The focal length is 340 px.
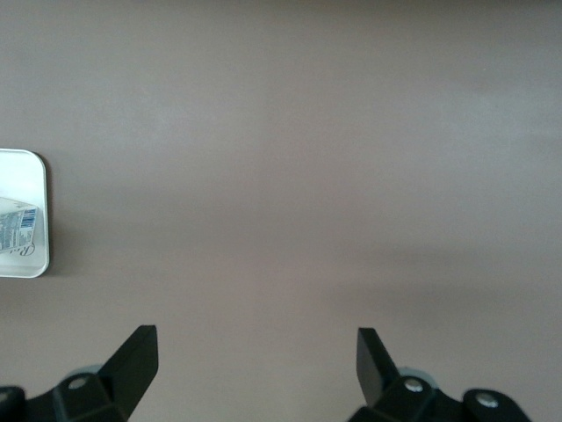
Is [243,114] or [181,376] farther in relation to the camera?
[181,376]

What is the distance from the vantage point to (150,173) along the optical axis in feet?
1.87

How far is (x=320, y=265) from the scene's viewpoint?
1.933 feet

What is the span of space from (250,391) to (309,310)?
0.624 ft

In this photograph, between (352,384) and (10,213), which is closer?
(10,213)

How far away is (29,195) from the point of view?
569 millimetres

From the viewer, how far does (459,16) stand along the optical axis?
0.53m

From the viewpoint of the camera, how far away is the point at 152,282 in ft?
1.95

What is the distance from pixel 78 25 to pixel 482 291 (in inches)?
31.88

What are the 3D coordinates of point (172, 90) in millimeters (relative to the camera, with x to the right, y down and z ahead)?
(-181, -198, 552)

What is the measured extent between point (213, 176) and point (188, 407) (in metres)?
0.43

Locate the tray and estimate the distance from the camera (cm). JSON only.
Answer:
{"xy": [22, 158], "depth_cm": 56.2}

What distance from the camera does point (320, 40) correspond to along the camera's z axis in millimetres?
540

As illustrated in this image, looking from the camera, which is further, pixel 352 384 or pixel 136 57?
pixel 352 384

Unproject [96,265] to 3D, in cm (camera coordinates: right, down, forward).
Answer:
(-32.8, 9.4, 59.2)

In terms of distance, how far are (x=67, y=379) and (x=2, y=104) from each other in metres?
0.64

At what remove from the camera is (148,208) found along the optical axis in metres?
0.58

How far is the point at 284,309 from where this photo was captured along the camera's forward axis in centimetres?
60.0
